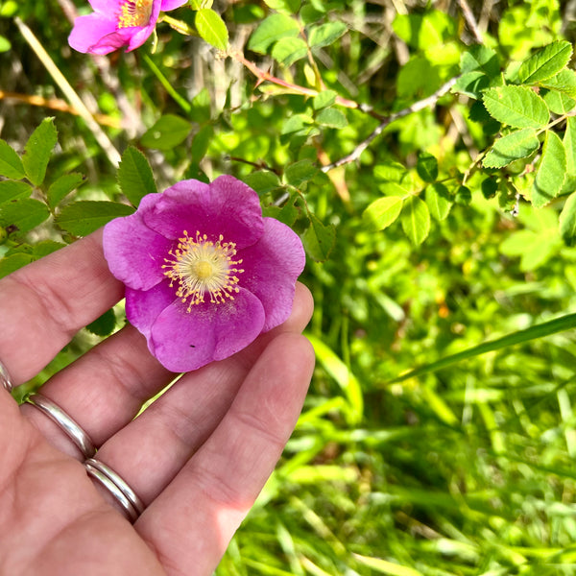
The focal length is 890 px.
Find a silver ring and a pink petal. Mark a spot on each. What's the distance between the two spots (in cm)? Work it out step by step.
Silver ring: at (63, 423), depth ≈ 24.0 cm
Pink petal: at (208, 211), depth ≈ 23.0 cm
Offset across the image ≈ 6.9 cm
Depth offset = 24.0 − 23.0 = 1.0 cm
Distance = √(offset across the image² + depth offset²) = √(6.9² + 1.0²) = 7.0 cm
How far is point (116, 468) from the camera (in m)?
0.236
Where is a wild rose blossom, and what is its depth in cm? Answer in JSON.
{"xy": [204, 270], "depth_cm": 24.4}
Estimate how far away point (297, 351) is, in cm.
22.5
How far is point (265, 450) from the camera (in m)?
0.228
